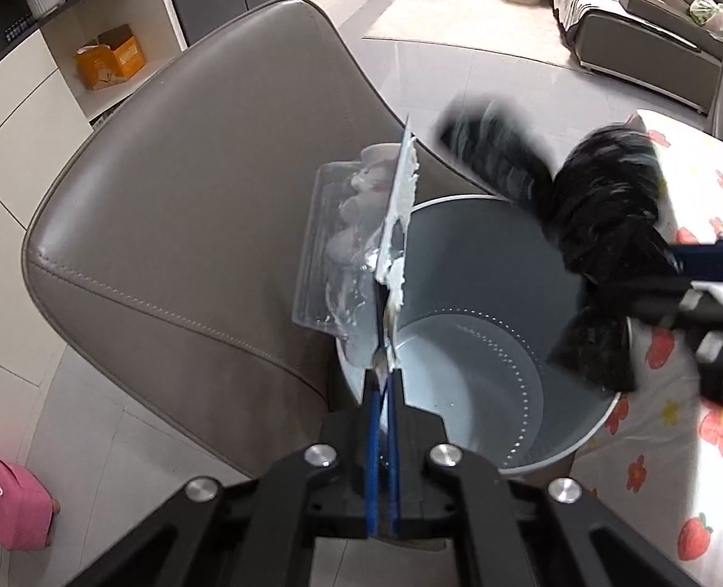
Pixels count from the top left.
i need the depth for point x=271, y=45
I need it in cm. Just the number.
28.0

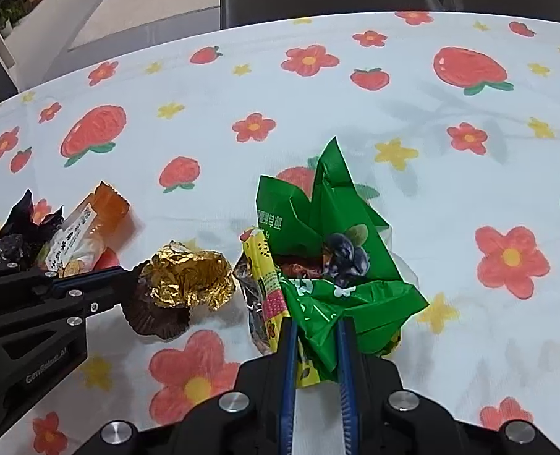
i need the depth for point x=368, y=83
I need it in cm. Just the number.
31.3

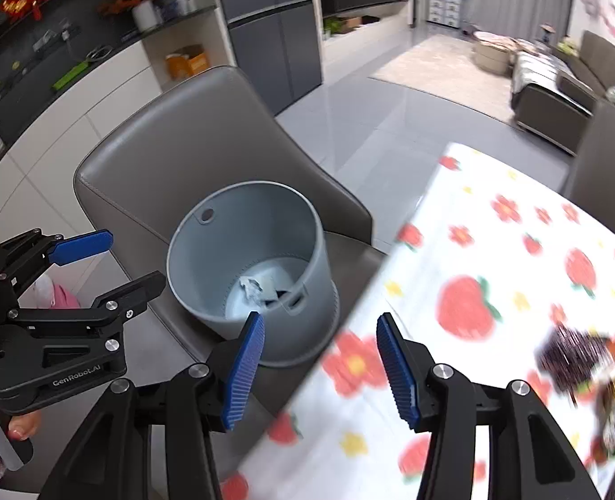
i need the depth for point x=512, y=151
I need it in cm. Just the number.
139.8

